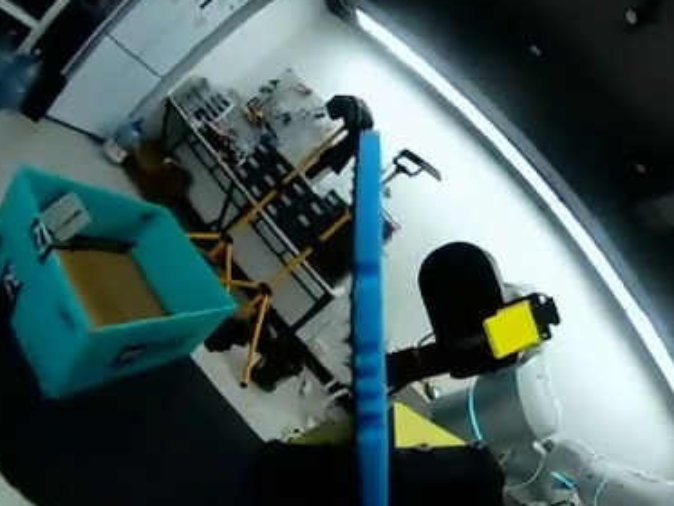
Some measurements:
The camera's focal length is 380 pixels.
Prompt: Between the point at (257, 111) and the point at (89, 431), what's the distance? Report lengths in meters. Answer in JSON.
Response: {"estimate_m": 3.46}

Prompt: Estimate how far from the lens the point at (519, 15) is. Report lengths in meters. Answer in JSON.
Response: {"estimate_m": 2.56}

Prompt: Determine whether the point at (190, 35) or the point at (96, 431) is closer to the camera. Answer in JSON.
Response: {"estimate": "point at (96, 431)"}

